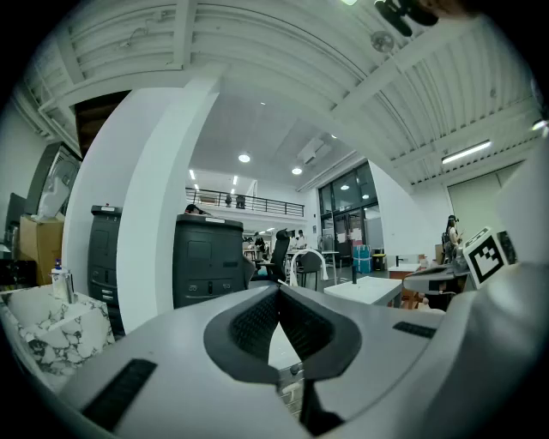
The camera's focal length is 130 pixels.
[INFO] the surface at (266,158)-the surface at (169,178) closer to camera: The surface at (169,178)
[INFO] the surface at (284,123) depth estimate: 4.2 m
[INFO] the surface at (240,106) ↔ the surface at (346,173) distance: 5.4 m
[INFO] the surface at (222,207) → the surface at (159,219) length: 5.9 m
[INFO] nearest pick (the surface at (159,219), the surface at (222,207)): The surface at (159,219)
